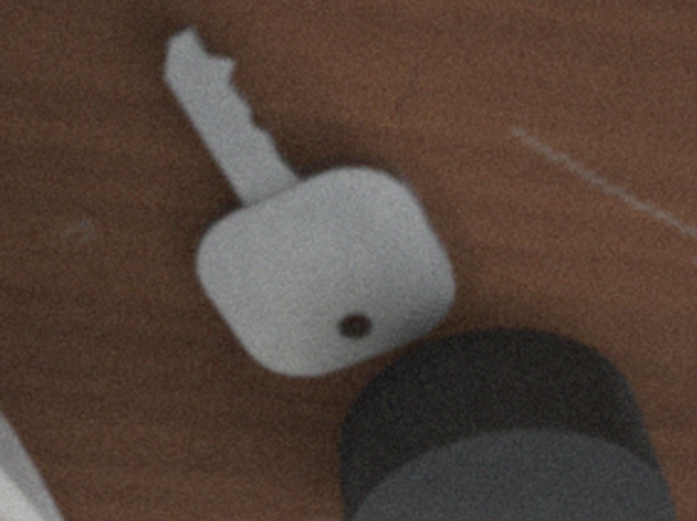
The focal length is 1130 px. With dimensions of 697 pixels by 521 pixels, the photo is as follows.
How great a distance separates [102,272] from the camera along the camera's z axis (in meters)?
0.13

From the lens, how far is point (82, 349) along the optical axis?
0.13 m

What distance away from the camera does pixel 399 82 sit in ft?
0.38

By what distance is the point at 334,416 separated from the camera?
14.1 centimetres

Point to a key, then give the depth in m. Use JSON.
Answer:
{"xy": [307, 235], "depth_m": 0.121}

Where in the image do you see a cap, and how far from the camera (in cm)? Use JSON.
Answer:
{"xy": [498, 485], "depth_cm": 12.5}

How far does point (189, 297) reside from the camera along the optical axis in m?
0.13

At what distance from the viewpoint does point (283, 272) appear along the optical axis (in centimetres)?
12.4

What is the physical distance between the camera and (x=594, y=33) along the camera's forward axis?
11.4 cm

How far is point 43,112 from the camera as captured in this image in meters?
0.11
